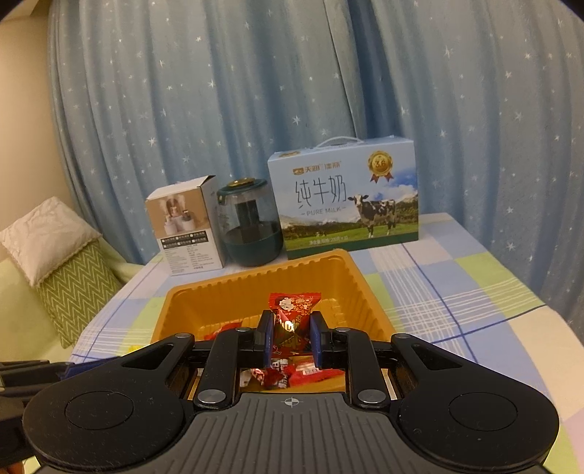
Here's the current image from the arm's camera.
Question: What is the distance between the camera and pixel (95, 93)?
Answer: Roughly 33.0 inches

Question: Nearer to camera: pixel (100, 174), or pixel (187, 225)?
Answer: Pixel (187, 225)

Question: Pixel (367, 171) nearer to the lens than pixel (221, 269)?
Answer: Yes

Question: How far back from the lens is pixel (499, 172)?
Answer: Roughly 21.4 inches

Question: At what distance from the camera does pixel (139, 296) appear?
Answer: Roughly 20.4 inches

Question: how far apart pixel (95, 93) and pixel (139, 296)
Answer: Roughly 40.7 inches

